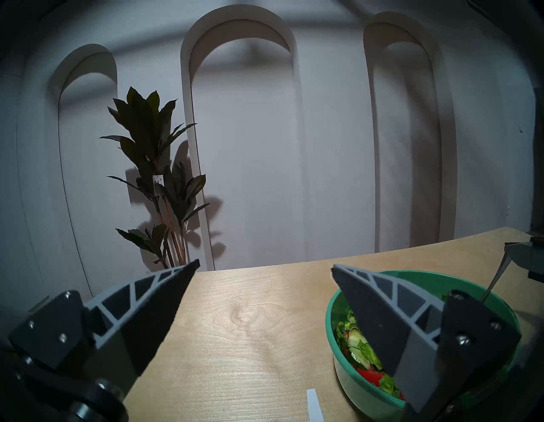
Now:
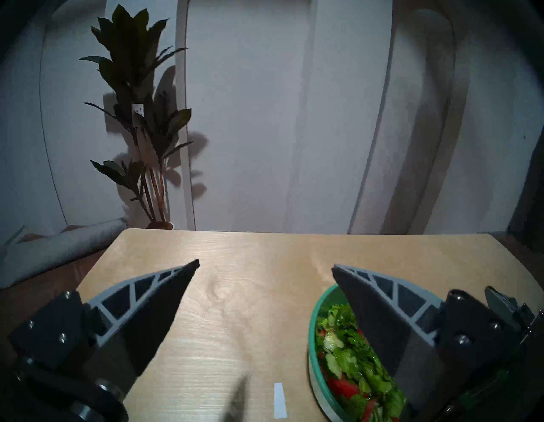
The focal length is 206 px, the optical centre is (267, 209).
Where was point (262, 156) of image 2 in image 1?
[274, 208]
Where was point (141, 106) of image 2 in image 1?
[161, 176]
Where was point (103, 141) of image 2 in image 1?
[127, 211]
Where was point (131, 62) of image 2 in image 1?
[149, 139]
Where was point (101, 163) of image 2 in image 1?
[126, 230]
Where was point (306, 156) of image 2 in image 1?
[315, 201]
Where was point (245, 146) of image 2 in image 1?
[257, 202]
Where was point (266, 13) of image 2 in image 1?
[258, 85]
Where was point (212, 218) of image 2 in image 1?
hidden
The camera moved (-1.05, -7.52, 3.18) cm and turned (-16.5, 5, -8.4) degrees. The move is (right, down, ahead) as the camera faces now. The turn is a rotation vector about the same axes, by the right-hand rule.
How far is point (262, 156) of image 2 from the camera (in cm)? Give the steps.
In image 1: (274, 208)
Lens distortion: small
With the camera's turn undone = (274, 208) rotated by (16.5, -5, 8.4) degrees = (260, 147)
Disparity in y = 147 − 156 = -9 px, too small to triangulate
Estimated depth ≈ 154.9 cm
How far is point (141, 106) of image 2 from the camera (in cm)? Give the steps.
In image 1: (161, 176)
Lens distortion: too large to triangulate
Estimated depth ≈ 103.5 cm
